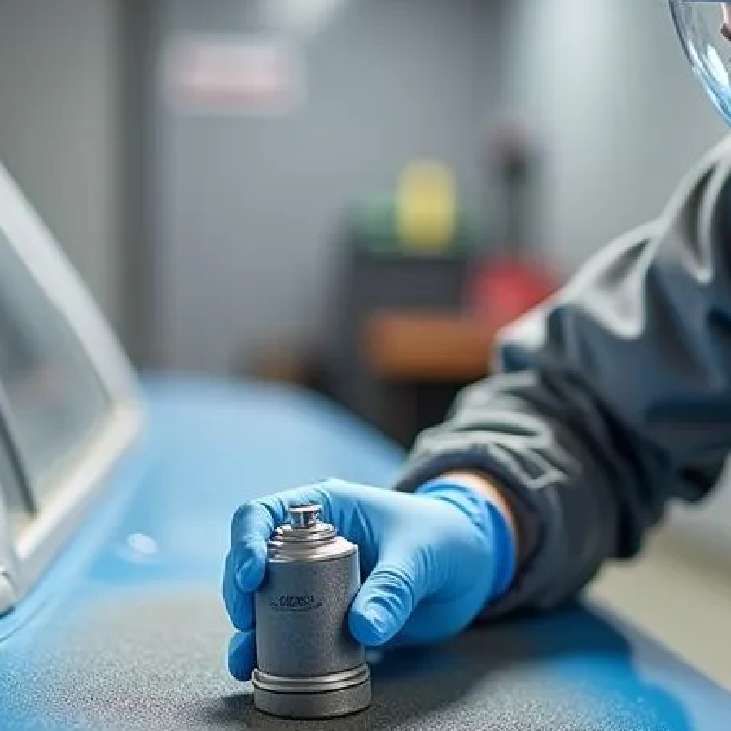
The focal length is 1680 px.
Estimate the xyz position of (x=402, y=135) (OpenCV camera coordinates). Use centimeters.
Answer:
(20, -120, 882)

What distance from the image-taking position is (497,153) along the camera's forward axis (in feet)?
28.4

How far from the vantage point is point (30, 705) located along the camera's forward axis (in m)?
1.04

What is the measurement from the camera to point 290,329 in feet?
28.6

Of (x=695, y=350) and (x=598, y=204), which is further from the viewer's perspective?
(x=598, y=204)

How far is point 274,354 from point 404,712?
7.45 m

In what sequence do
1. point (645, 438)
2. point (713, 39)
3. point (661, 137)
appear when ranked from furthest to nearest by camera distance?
1. point (661, 137)
2. point (645, 438)
3. point (713, 39)

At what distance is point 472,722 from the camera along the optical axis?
3.47ft

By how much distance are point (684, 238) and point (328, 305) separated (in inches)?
283

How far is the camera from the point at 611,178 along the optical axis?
22.4 ft

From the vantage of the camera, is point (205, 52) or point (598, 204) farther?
point (205, 52)

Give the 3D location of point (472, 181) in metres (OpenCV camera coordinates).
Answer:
(0.57, -0.97, 8.89)

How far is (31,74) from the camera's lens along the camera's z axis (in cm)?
855

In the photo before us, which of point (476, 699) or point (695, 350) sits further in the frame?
point (695, 350)

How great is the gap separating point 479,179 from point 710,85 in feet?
24.8

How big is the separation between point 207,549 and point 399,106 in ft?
24.3

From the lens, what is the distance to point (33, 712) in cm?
102

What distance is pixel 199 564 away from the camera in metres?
1.50

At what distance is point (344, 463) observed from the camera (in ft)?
6.91

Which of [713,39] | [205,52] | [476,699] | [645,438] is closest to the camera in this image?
[476,699]

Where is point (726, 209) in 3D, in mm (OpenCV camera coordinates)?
(335, -145, 1541)

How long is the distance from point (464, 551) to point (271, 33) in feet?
24.8

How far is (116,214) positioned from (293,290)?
980 mm
